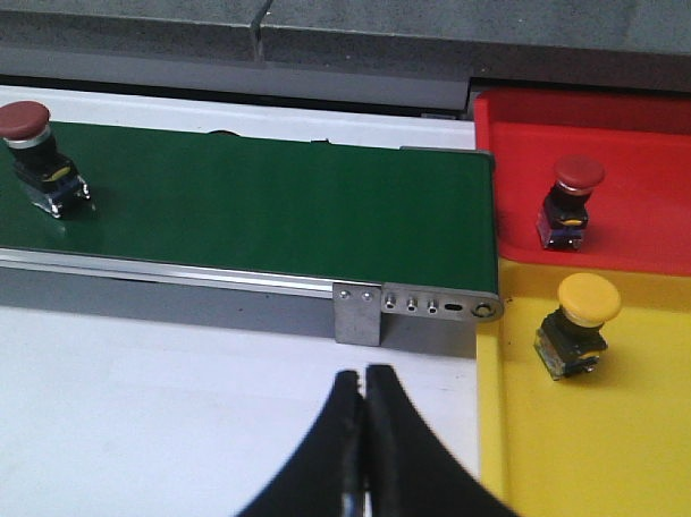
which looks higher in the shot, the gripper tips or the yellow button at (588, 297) the yellow button at (588, 297)
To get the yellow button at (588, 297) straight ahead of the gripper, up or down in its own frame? down
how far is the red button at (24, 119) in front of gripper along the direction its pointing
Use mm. 267 mm
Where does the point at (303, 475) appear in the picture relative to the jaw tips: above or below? below
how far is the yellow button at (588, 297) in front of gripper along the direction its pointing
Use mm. 221 mm
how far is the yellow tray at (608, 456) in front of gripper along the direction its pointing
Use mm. 194 mm
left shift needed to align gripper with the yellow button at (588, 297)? no
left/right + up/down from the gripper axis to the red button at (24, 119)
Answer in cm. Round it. left 22 cm; up 3 cm
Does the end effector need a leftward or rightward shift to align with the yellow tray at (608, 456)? right
